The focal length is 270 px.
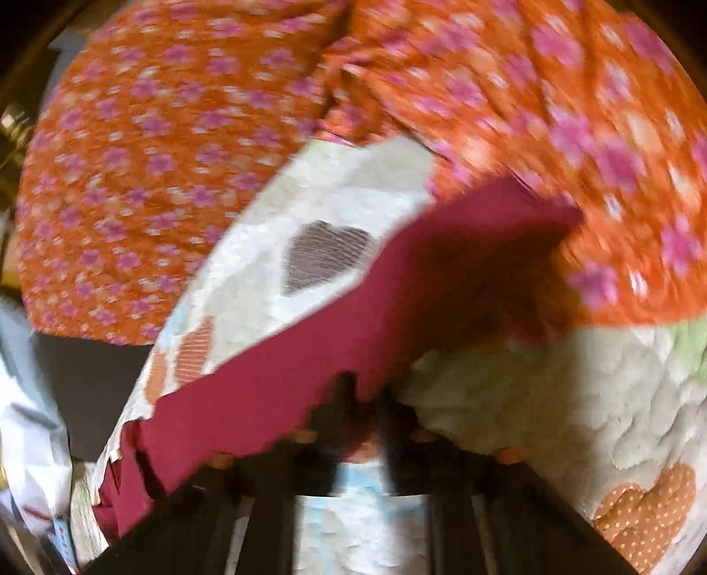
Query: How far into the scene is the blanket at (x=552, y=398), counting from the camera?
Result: ~3.8 inches
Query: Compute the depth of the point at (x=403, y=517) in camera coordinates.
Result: ~4.1 inches
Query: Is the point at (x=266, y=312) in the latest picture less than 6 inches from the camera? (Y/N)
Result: N
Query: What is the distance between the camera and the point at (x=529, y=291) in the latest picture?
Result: ~4.5 inches
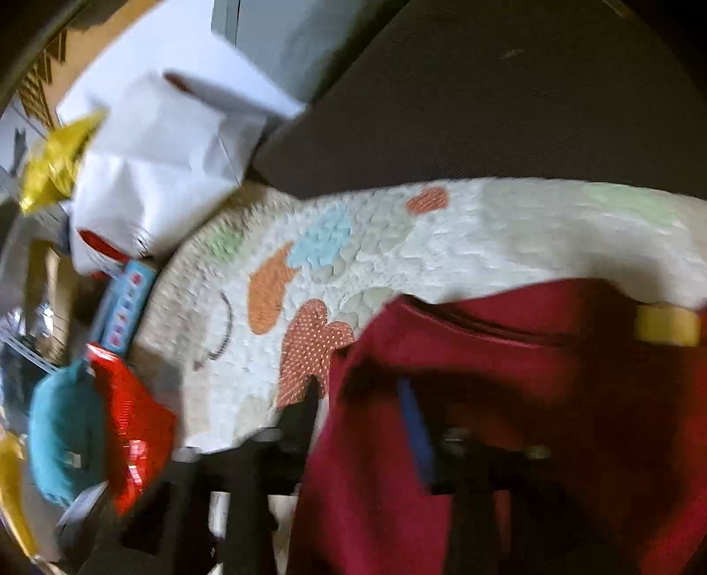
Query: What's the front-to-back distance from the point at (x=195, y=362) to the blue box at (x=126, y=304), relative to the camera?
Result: ~2.2 inches
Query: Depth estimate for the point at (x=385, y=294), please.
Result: ~7.7 inches
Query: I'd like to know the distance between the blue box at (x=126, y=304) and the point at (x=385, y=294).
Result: ~20.1 inches
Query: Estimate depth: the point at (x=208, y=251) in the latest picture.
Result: ~16.6 inches
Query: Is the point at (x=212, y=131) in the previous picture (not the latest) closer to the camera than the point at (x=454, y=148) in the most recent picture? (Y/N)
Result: N
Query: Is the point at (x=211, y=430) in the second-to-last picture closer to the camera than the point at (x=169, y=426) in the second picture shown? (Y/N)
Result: Y
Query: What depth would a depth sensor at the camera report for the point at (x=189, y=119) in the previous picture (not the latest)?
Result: ~8.5 inches
